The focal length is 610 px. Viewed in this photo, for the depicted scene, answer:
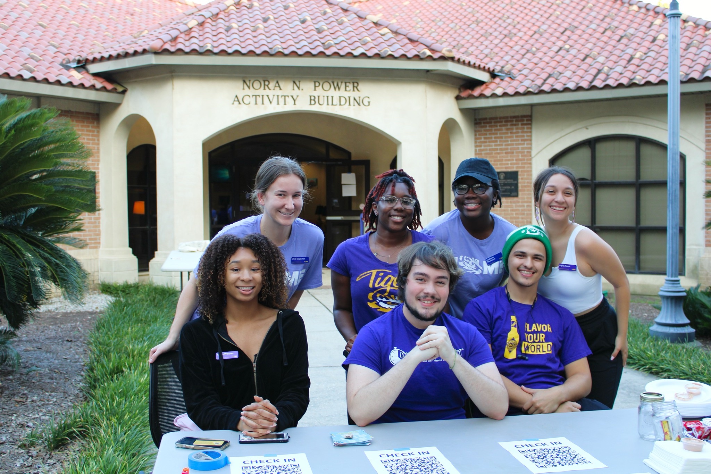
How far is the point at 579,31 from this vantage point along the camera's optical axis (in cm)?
1312

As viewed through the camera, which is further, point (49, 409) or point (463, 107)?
point (463, 107)

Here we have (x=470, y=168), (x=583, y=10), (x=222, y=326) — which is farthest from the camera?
(x=583, y=10)

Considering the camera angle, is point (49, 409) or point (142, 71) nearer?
point (49, 409)

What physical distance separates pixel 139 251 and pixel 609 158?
1010 cm

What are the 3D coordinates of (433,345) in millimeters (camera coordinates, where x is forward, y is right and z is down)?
(2482, 318, 444)

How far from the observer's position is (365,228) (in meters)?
3.95

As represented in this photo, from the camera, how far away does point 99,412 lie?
462cm

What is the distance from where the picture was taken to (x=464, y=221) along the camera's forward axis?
11.8ft

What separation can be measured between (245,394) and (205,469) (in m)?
0.75

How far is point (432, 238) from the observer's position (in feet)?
11.4

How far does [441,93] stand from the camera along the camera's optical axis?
39.2 feet

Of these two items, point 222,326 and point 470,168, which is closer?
point 222,326

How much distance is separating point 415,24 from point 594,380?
13248 millimetres

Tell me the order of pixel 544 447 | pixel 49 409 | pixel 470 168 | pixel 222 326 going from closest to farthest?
pixel 544 447 → pixel 222 326 → pixel 470 168 → pixel 49 409

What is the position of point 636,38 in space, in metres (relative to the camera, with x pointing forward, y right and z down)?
(12.19, 5.67, -4.01)

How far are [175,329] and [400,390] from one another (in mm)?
1258

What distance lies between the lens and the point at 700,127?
1093 cm

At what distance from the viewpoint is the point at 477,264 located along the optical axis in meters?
3.48

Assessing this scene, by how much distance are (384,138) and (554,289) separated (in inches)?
449

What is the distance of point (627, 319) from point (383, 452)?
1752 millimetres

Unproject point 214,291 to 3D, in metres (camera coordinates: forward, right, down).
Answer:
(2.91, -0.68, 0.26)

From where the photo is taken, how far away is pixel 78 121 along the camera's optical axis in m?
11.7
